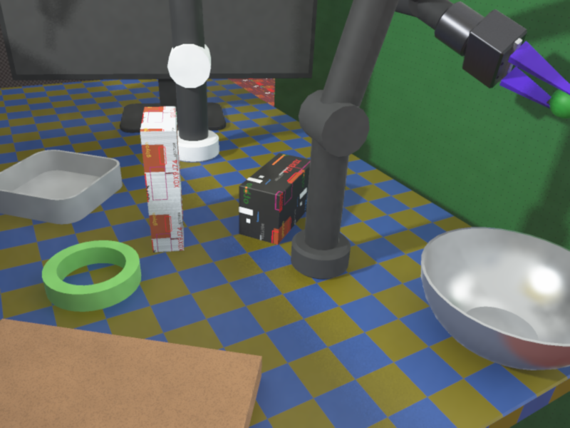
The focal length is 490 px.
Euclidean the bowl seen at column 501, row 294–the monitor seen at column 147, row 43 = 813 mm
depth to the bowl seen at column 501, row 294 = 579 mm
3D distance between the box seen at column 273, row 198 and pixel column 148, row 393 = 299 mm
